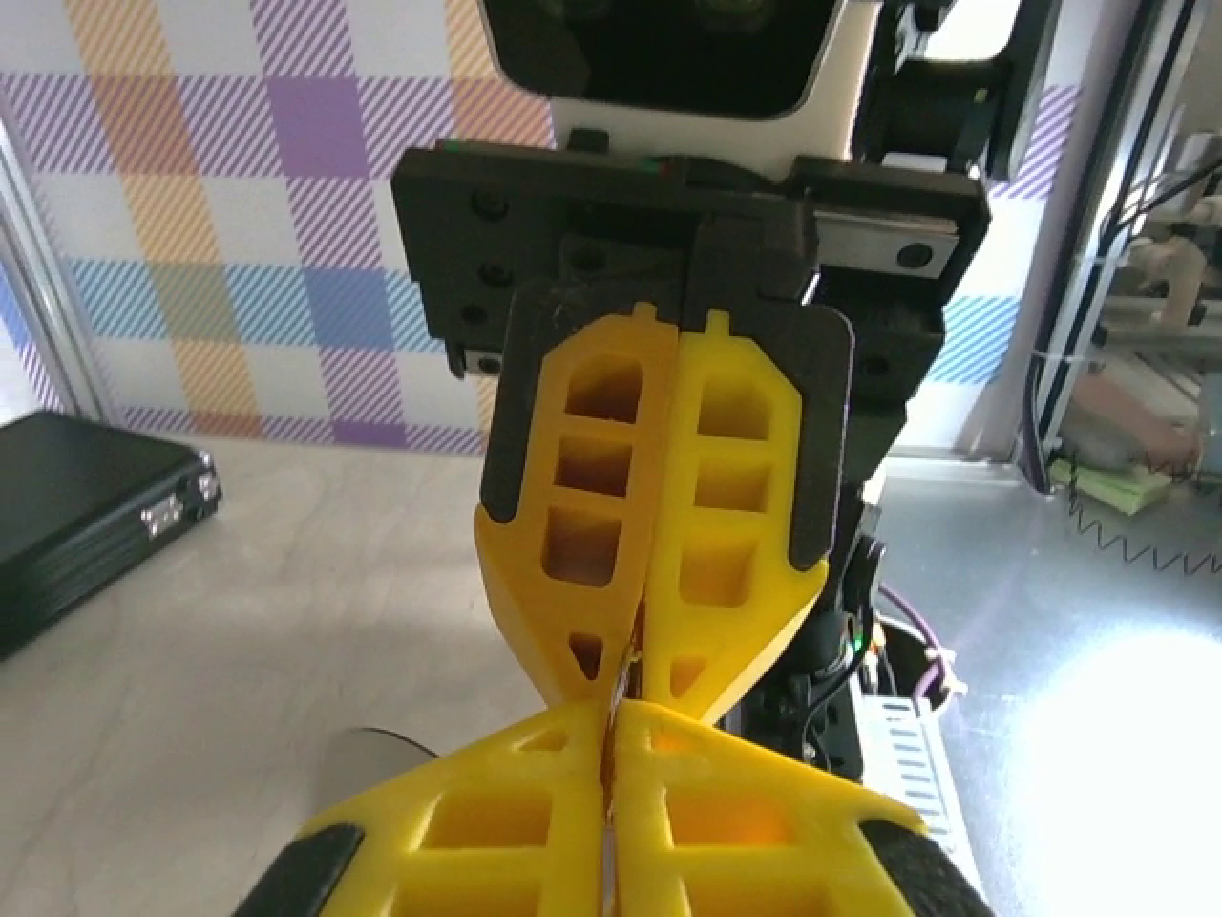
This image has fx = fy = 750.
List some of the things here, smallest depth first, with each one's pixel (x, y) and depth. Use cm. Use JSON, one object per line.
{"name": "black case", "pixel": [83, 503], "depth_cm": 56.4}
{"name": "green sponge", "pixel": [1135, 490], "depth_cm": 66.3}

